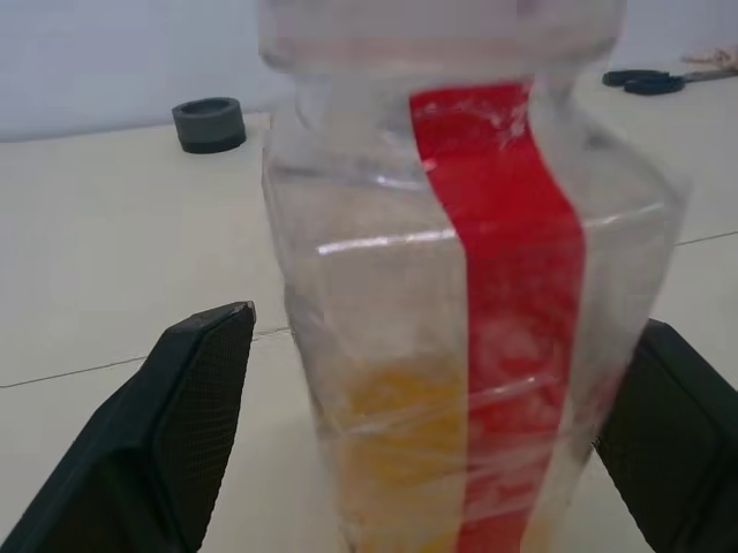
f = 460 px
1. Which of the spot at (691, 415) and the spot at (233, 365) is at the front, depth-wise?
spot at (691, 415)
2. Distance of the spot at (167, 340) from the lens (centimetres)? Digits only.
7.3
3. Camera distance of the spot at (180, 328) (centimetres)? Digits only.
7.6
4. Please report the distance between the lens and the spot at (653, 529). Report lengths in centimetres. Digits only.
7.0
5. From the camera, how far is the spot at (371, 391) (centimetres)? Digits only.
7.1
